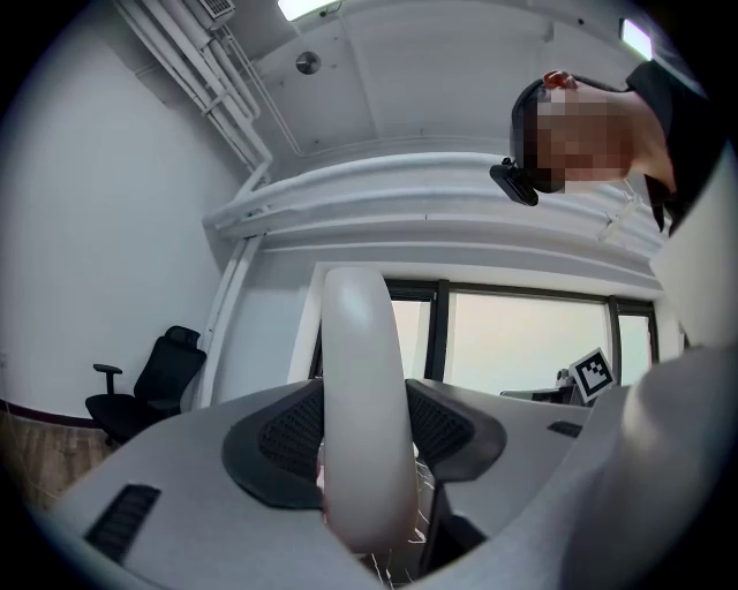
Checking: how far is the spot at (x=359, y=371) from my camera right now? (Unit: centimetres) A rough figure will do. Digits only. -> 9
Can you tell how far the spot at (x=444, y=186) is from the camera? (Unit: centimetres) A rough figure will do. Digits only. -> 78
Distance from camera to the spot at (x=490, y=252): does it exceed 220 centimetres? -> no
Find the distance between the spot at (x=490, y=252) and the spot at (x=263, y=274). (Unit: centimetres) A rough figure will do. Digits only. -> 184
